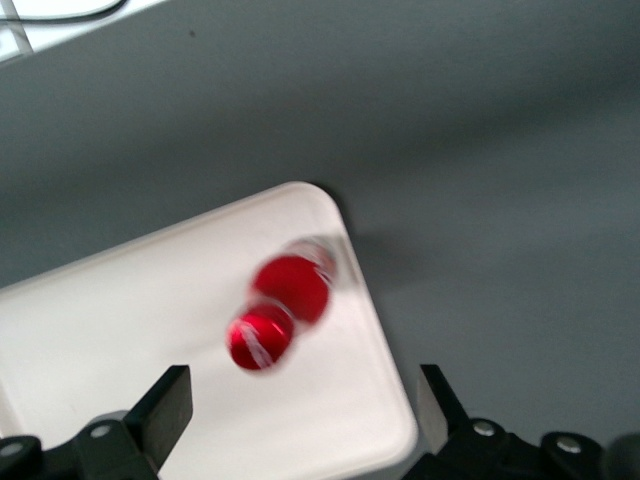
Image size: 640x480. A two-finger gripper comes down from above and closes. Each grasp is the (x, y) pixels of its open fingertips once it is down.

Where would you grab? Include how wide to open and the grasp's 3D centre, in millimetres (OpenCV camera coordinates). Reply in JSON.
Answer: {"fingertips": [[229, 299], [311, 349]], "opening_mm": 52, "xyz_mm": [-29, 45, 209]}

